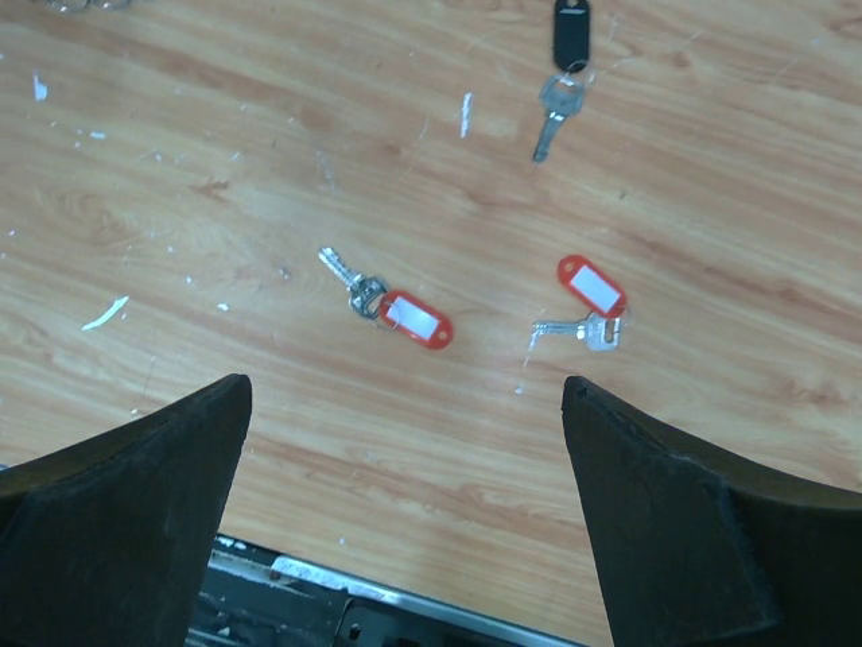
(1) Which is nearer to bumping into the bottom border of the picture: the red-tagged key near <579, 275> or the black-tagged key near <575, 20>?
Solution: the red-tagged key
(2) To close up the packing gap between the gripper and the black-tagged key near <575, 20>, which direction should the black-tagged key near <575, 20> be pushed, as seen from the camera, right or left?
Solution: left
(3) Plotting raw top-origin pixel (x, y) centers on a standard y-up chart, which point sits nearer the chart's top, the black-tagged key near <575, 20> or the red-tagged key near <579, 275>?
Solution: the red-tagged key
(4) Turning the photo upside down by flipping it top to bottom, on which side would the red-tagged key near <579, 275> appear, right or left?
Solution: right
